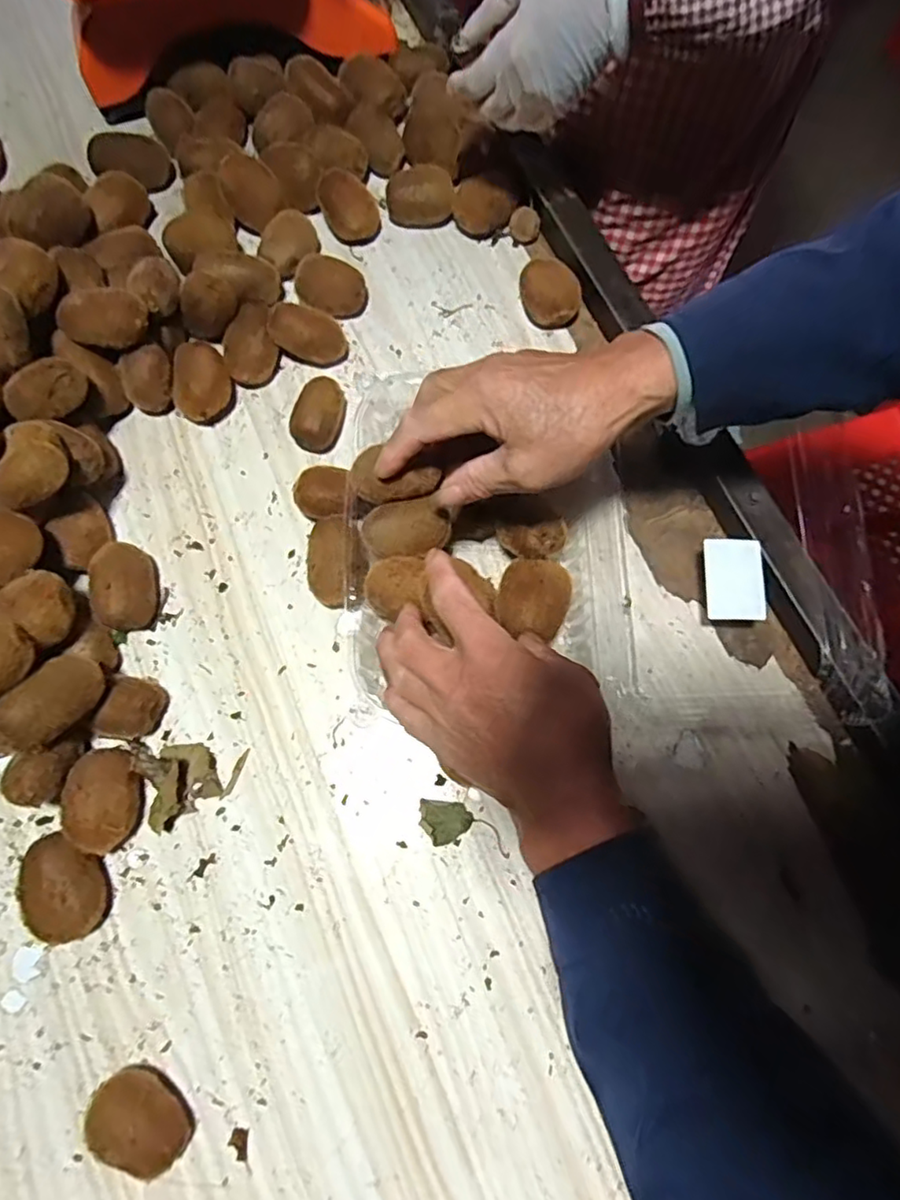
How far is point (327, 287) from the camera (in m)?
0.511
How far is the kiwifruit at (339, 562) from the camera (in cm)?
46.1
